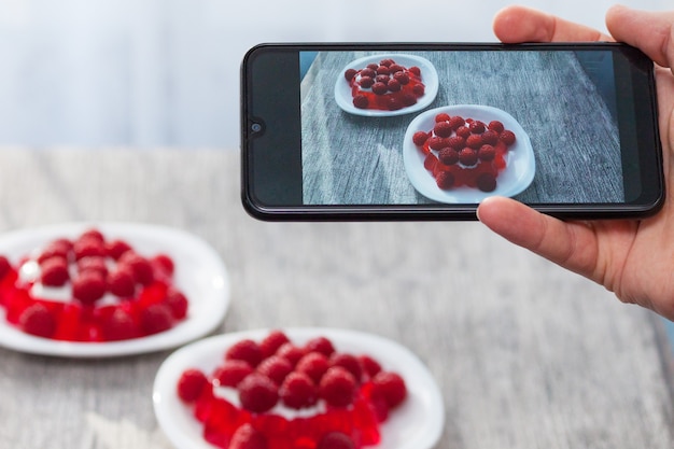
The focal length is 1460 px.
Along its longest axis, the black smartphone @ [448, 130] measures 16 cm.
When the raspberry @ [257, 393] and the black smartphone @ [448, 130] are compared by distance to the camera, the closer is the black smartphone.
Edge to edge, the raspberry @ [257, 393] spans 2 cm.
